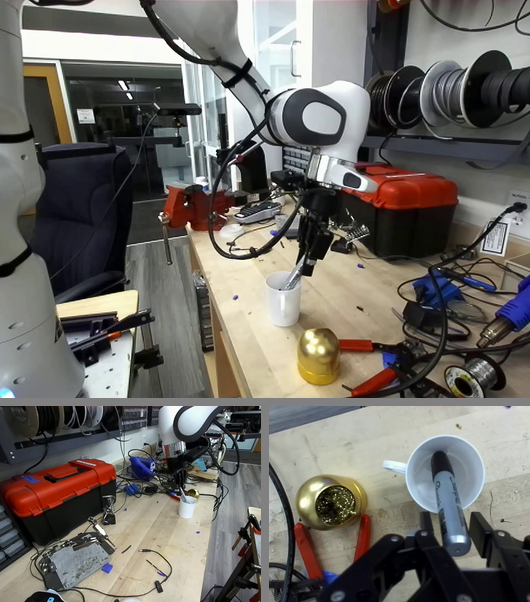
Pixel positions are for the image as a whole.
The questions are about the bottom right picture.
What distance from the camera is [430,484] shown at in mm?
212

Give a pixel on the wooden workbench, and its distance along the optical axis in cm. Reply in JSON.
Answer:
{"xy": [528, 496], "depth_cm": 24.5}

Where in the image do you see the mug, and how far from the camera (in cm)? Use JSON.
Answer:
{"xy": [418, 485], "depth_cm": 20.3}

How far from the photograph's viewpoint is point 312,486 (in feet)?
0.73

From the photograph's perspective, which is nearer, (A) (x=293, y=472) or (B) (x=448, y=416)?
(B) (x=448, y=416)

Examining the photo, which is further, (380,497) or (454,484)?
(380,497)

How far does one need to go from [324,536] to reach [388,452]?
0.15 m

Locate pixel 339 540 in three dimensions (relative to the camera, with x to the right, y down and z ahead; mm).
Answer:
(-84, 52, 291)

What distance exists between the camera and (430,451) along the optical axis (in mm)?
203

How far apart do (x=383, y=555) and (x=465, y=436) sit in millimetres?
210

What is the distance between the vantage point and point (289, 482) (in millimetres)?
297

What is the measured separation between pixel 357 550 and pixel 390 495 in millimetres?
86

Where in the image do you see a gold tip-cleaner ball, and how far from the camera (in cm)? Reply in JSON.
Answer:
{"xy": [331, 501], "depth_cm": 22.9}

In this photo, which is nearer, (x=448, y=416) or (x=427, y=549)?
(x=427, y=549)

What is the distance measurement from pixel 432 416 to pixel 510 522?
0.17m

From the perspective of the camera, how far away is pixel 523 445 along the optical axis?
0.24 metres

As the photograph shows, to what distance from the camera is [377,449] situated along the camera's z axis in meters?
0.27

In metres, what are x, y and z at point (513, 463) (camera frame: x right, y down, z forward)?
(0.146, -0.051, 0.245)

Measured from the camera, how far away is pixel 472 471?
0.623 feet

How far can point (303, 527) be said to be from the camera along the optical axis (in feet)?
0.95
